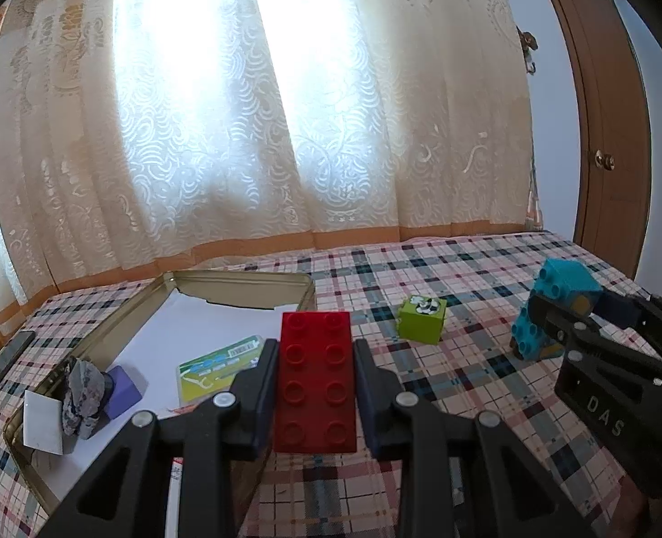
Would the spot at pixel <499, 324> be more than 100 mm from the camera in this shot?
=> Yes
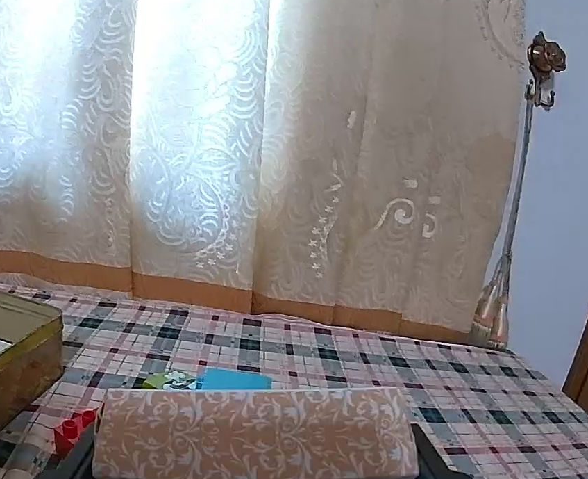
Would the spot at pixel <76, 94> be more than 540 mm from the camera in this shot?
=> No
